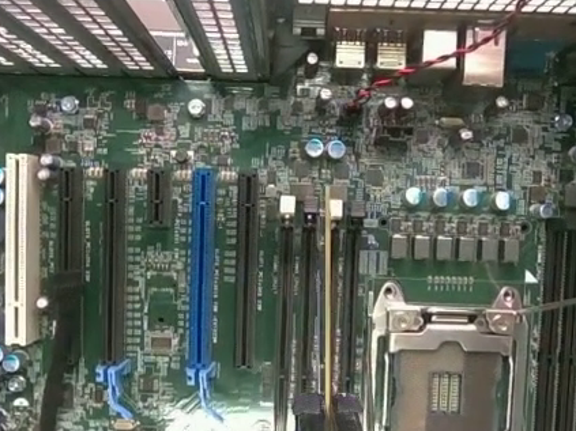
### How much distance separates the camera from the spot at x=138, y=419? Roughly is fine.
10 inches

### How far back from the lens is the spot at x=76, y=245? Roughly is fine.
10 inches

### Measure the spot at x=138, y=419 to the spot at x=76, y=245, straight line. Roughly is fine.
3 inches

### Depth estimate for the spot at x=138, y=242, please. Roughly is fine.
10 inches

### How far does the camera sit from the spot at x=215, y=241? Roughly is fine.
10 inches

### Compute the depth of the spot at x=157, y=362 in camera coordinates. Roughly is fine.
10 inches

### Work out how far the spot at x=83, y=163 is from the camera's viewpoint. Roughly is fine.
10 inches

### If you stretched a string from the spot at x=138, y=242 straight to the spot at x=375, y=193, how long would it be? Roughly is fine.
4 inches

